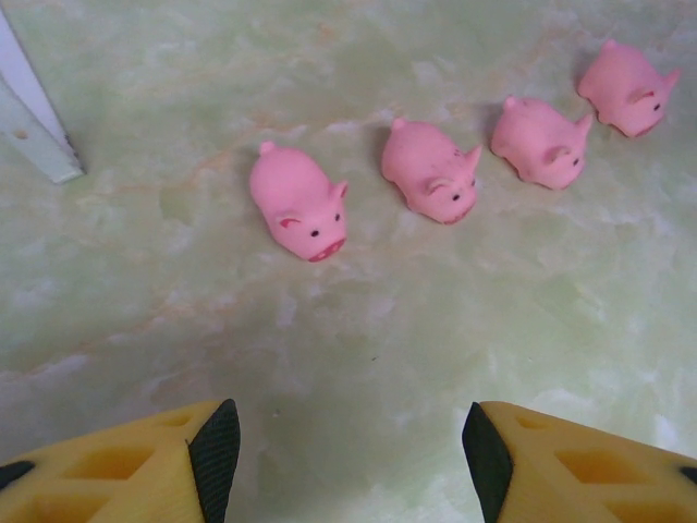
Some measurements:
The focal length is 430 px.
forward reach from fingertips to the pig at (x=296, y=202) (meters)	0.083
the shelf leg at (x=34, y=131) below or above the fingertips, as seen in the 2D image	above
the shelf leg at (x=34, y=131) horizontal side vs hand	left
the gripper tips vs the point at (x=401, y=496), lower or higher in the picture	higher
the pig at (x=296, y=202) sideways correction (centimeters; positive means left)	+2.2
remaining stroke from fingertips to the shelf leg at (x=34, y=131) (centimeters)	7.7
